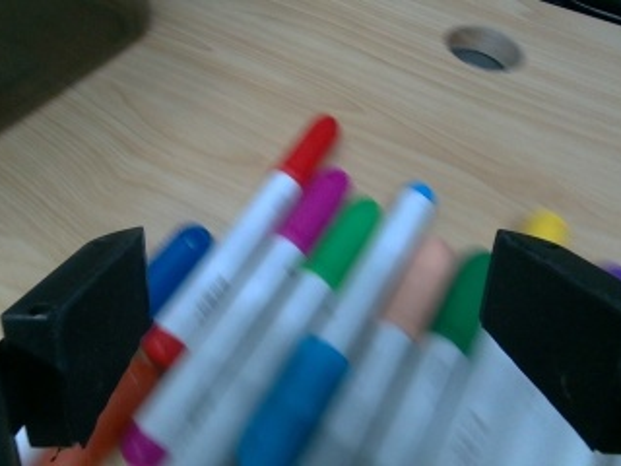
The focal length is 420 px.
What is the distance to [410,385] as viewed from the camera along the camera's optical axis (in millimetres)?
142

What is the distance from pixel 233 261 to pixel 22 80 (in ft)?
0.547

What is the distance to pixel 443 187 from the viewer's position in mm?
209

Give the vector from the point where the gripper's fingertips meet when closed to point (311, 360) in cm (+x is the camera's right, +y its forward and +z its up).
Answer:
(0.1, 2.7, -3.5)

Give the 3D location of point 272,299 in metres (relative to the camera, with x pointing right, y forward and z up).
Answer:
(-0.014, 0.152, -0.024)

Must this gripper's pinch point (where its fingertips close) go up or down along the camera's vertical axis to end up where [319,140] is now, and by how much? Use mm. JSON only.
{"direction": "up", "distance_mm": 49}

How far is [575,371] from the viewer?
71 mm

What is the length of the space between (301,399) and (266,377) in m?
0.013

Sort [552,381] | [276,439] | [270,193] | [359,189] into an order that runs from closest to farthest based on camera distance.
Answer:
[552,381] → [276,439] → [270,193] → [359,189]

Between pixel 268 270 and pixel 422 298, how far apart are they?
0.188 feet

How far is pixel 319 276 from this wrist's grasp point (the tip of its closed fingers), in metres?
0.047

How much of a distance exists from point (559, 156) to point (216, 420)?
21.3 cm

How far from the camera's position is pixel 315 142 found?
19.5 cm

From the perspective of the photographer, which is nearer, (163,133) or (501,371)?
(501,371)

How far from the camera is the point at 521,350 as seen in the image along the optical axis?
8.2 cm

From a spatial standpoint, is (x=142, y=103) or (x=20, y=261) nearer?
(x=20, y=261)

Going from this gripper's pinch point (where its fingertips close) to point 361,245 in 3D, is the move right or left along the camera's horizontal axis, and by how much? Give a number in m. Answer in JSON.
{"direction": "right", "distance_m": 0.021}

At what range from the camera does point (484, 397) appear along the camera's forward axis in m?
0.142

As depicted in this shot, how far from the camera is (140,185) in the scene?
0.186 meters

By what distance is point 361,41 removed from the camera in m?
0.268

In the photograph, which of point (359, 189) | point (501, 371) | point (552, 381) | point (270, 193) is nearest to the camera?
point (552, 381)

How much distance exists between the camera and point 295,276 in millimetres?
159

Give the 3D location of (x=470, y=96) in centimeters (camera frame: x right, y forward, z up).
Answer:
(9.1, 25.0, 7.8)

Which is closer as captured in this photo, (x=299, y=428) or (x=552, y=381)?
(x=552, y=381)

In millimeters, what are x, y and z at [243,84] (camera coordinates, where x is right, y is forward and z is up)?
(-38, 233, 83)

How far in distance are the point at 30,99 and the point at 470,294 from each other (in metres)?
0.229

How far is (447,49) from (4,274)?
0.891ft
